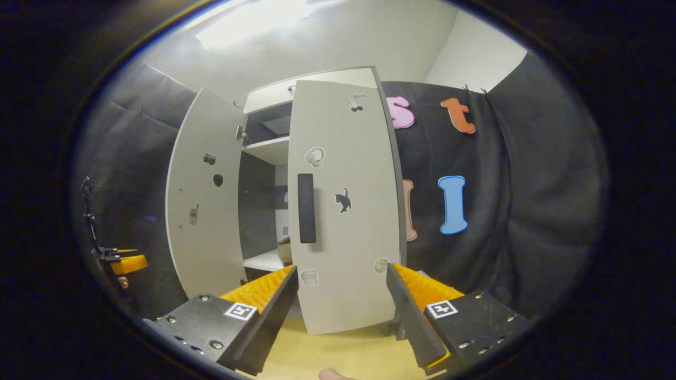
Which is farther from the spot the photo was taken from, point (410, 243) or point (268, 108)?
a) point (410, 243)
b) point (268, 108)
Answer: a) point (410, 243)
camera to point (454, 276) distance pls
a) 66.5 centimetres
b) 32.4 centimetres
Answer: a) 66.5 centimetres
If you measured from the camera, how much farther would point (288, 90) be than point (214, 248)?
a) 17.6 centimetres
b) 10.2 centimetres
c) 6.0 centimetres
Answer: a) 17.6 centimetres
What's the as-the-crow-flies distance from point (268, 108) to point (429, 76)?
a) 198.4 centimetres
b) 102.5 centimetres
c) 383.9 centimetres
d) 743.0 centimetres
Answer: a) 198.4 centimetres
